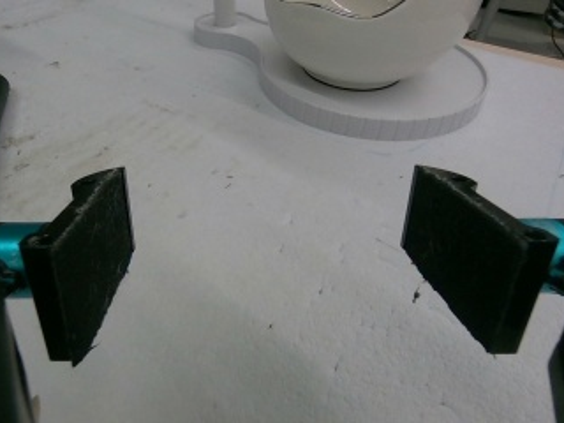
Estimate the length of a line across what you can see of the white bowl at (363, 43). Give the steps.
Actual span: about 10.4 cm
Edge pixels: (281, 44), (453, 44)
Span in pixels = 453 - 281 = 172 px
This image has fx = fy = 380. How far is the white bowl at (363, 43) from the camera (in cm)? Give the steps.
Distance = focal length * actual span / span in pixels = 380 * 10.4 / 172 = 23.0 cm
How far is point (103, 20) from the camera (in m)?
0.41
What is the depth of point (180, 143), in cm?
24.5
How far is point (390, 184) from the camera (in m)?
0.21
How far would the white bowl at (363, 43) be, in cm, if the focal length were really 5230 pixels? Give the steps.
Distance = focal length * actual span / span in pixels = 5230 * 10.4 / 172 = 316.2 cm
